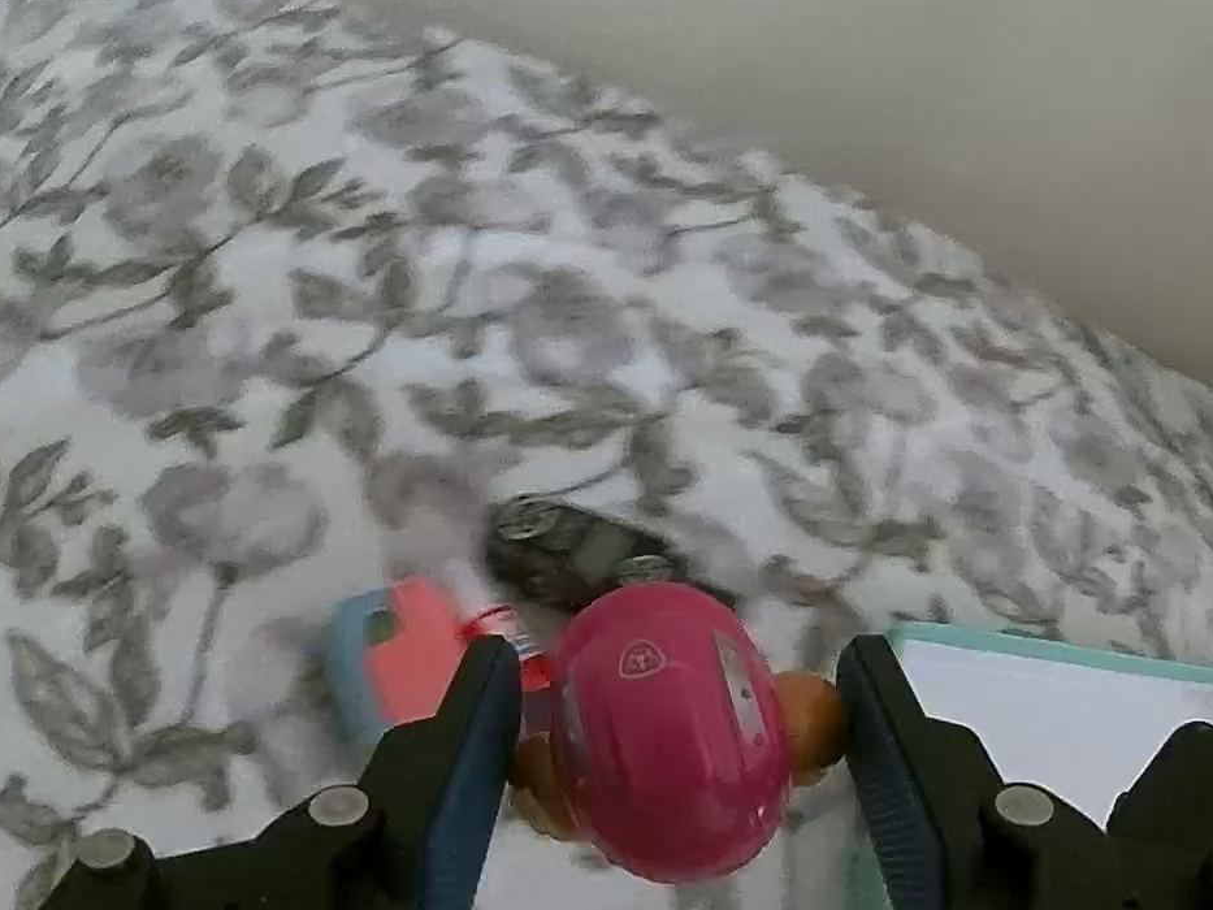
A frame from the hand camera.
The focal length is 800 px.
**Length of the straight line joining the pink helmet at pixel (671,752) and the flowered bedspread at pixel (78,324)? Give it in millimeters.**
311 millimetres

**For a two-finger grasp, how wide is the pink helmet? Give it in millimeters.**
29 millimetres

